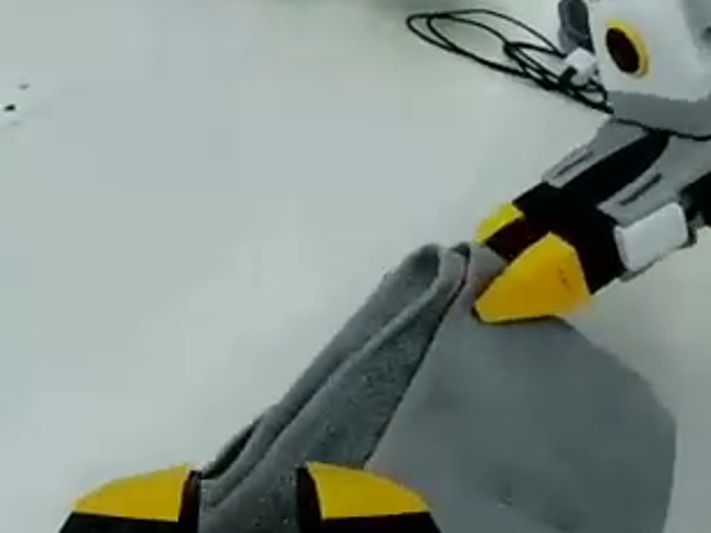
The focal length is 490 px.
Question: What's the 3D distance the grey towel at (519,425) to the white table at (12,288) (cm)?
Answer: ~24.1 cm

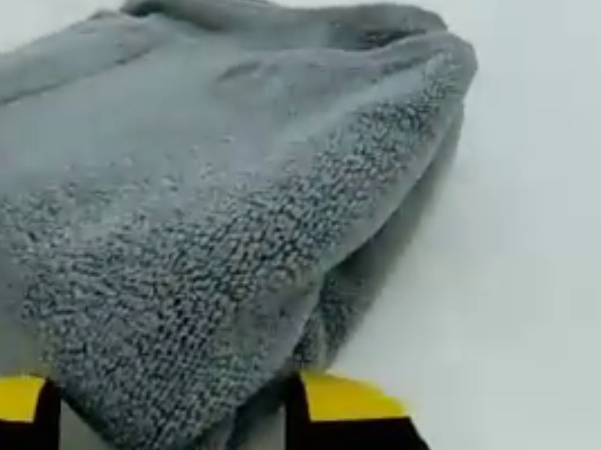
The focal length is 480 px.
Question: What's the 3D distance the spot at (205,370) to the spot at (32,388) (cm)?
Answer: ~3.9 cm

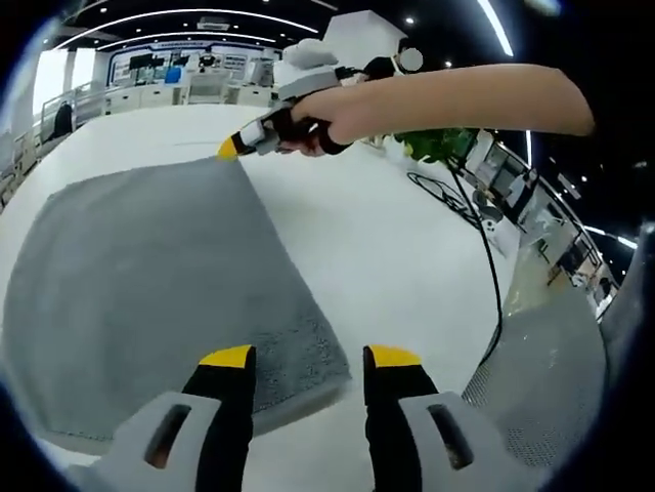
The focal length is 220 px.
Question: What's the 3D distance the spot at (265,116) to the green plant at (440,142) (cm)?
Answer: ~62.2 cm

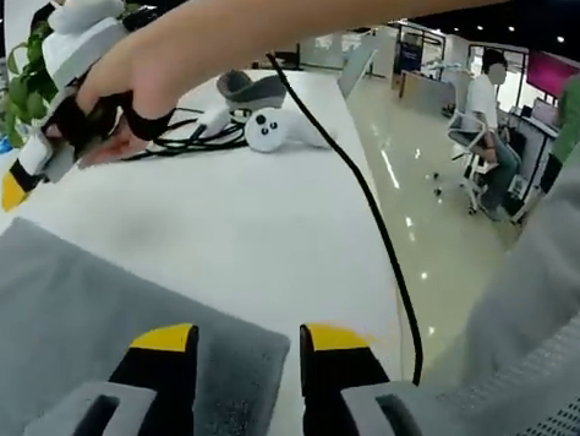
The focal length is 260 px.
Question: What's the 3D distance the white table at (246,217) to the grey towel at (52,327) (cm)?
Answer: ~19.5 cm

